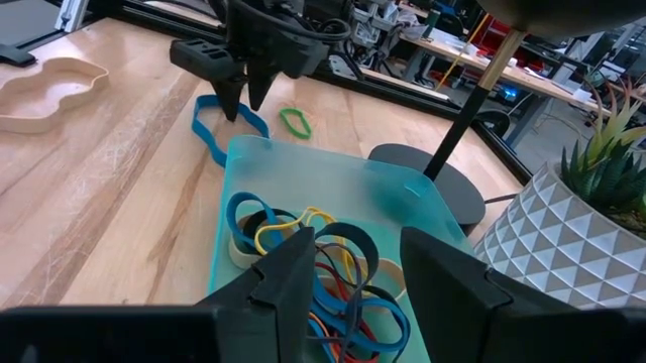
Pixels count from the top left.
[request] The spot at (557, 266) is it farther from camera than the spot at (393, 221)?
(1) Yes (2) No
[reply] 2
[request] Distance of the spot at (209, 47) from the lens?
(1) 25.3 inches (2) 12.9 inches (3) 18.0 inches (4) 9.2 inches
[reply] 2
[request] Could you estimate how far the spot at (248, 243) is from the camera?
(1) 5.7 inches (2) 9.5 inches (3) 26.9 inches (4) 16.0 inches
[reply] 2
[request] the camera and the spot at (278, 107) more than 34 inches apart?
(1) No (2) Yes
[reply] 1
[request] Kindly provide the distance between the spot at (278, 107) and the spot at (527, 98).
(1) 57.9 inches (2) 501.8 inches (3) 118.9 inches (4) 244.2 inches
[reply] 3
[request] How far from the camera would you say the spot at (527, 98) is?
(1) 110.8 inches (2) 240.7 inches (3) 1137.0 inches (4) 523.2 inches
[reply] 1
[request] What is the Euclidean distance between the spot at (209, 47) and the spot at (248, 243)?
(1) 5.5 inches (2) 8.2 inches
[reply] 2
